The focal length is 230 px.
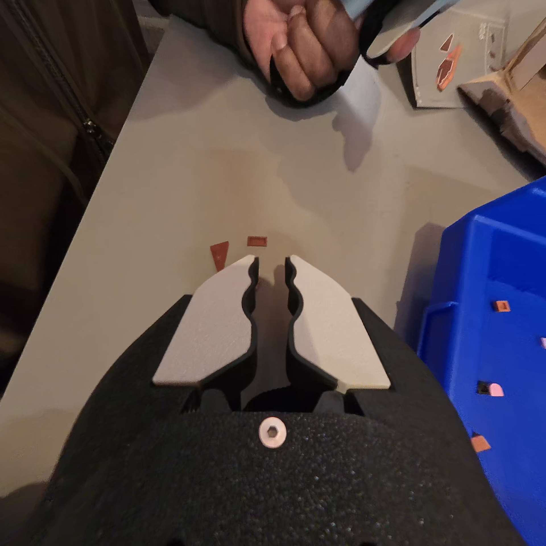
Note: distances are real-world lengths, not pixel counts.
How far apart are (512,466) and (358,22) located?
0.325 metres

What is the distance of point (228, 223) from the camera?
0.630 ft

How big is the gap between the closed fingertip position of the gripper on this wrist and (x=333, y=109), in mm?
192

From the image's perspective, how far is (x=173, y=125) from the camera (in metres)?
0.220

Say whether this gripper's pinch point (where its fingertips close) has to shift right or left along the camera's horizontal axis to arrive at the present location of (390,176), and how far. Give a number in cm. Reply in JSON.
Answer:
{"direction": "right", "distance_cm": 10.9}

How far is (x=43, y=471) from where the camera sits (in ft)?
0.452

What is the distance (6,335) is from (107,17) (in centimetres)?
28.9

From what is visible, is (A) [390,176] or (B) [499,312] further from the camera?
(A) [390,176]

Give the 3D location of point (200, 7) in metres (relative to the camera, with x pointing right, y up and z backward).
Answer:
(-0.075, 0.275, -0.237)

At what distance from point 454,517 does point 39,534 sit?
0.072 m

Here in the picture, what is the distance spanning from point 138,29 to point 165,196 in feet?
0.688

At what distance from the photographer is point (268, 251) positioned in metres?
0.186

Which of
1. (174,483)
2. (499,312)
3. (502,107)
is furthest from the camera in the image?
(502,107)

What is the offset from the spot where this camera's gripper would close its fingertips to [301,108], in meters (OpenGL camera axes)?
(0.029, 0.158, -0.088)

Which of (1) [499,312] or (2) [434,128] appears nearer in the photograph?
(1) [499,312]

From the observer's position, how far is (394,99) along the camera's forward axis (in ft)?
0.791

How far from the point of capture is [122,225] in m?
0.188

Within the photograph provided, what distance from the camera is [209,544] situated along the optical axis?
0.036 meters

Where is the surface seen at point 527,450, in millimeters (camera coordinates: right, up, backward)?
(163, -114, -147)

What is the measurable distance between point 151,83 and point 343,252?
0.258 metres

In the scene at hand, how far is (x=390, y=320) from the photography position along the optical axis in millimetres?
173

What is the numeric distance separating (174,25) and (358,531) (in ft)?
1.360

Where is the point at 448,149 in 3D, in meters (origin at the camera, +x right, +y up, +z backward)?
(0.171, 0.121, -0.224)

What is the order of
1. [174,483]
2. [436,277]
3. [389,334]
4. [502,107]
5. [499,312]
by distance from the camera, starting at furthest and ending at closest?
[502,107] > [499,312] > [436,277] > [389,334] > [174,483]

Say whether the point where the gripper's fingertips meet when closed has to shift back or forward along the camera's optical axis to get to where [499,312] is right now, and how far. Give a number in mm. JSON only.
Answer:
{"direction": "forward", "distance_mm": 30}

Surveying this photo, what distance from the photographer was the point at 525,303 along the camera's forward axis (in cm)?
17.7
